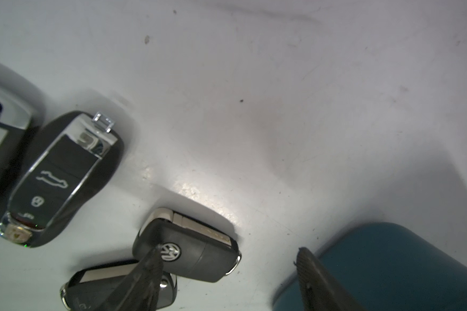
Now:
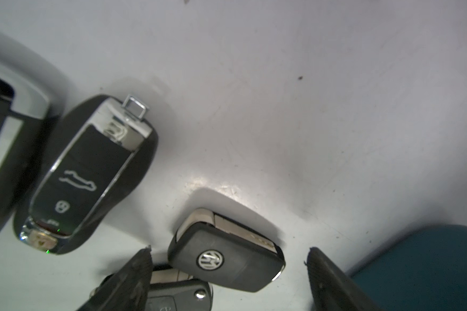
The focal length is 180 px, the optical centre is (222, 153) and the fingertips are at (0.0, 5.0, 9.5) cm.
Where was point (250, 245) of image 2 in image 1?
[205, 238]
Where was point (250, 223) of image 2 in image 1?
[209, 220]
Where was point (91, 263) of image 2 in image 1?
[63, 258]
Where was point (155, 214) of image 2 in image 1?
[123, 212]
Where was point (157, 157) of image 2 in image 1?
[123, 162]
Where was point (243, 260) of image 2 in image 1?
[198, 252]
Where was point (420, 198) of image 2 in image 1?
[354, 199]
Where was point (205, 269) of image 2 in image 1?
[165, 260]
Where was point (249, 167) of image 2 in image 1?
[205, 171]
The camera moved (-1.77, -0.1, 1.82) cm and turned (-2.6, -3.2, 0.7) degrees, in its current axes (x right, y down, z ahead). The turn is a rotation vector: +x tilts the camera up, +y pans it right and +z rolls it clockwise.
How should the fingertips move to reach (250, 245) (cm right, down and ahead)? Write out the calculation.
Match in image 1: (205, 238)
Lens distortion: small
With the camera's turn undone = (205, 238) rotated by (2.6, 3.2, -0.7) degrees = (216, 228)
Parallax in x = 216 − 250 = -34 px
Pixels from centre = 216 − 222 = -6 px
Depth = (focal length × move right − pixels from centre × move ahead) ÷ parallax = (180 × (-1.77) − (-6) × 1.82) ÷ (-34) = (-318.6 − (-10.92)) ÷ (-34) = -307.68 ÷ (-34) = 9.0 cm
Right of the camera ≈ 1.4 cm
Down from the camera ≈ 4.3 cm
From the fingertips = (right, down, depth) − fingertips = (1.4, 4.3, 9.0) − (0.0, 5.0, 9.5) = (1.4, -0.7, -0.5) cm
Between the fingers? yes
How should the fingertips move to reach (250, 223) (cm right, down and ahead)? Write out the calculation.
Match in image 1: (209, 220)
Lens distortion: small
With the camera's turn undone = (209, 220) rotated by (2.6, 3.2, -0.7) degrees = (220, 211)
Parallax in x = 220 − 250 = -30 px
Pixels from centre = 220 − 222 = -2 px
Depth = (focal length × move right − pixels from centre × move ahead) ÷ parallax = (180 × (-1.77) − (-2) × 1.82) ÷ (-30) = (-318.6 − (-3.64)) ÷ (-30) = -314.96 ÷ (-30) = 10.5 cm
Right of the camera ≈ 1.6 cm
Down from the camera ≈ 3.8 cm
From the fingertips = (right, down, depth) − fingertips = (1.6, 3.8, 10.5) − (0.0, 5.0, 9.5) = (1.6, -1.2, 1.0) cm
Between the fingers? maybe
